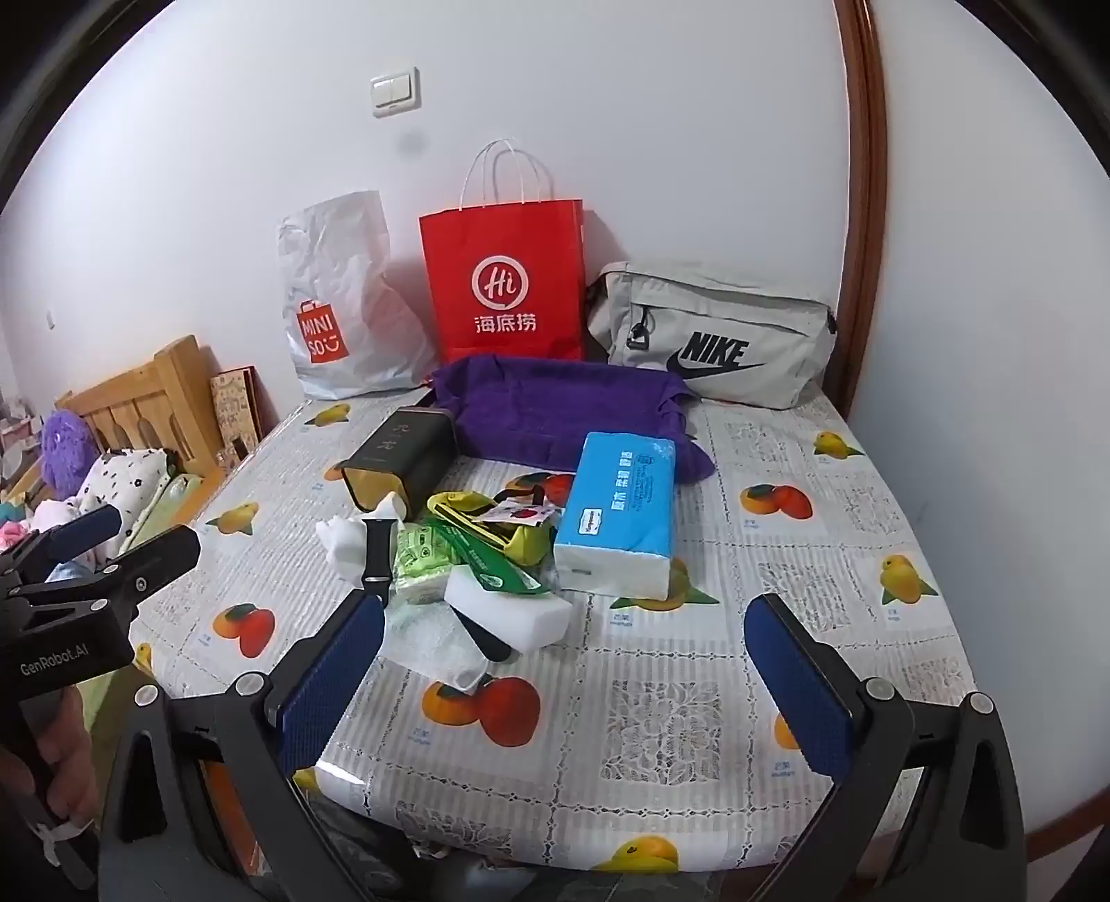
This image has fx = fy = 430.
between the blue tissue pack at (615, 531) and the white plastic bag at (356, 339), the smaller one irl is the blue tissue pack.
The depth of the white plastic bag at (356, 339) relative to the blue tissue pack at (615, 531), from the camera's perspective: farther.
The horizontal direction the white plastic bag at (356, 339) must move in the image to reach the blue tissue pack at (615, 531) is right.
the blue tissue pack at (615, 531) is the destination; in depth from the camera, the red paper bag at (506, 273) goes closer
